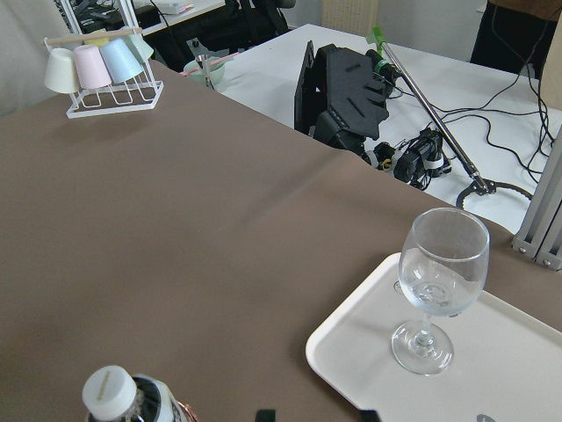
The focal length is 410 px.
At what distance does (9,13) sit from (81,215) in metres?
1.16

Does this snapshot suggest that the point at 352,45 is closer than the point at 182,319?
No

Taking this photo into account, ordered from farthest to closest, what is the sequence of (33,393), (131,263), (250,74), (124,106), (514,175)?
(250,74), (124,106), (514,175), (131,263), (33,393)

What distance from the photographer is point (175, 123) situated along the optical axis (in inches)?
37.40

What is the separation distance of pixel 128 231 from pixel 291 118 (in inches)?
22.40

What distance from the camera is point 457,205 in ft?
2.55

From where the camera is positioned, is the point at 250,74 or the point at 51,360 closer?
the point at 51,360

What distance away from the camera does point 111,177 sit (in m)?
0.82

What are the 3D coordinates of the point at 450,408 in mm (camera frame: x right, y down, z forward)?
(178, 210, 429)

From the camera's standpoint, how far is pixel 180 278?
60.5cm

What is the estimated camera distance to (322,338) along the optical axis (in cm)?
50.5

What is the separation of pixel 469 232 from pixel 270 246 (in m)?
0.33

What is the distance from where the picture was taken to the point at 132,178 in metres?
0.81

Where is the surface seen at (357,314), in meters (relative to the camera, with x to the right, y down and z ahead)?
(0.098, 0.135, 0.524)

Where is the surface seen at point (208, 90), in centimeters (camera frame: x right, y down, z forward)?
(-19.2, -31.2, 106.0)

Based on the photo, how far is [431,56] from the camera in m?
1.30

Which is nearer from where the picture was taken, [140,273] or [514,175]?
[140,273]

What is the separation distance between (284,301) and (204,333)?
0.11 m

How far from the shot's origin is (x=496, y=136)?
95.0 cm

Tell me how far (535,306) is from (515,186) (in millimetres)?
368

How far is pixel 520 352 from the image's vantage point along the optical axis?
1.515ft

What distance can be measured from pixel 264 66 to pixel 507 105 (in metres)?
0.75

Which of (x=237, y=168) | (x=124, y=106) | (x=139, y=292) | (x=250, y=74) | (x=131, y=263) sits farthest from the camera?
(x=250, y=74)
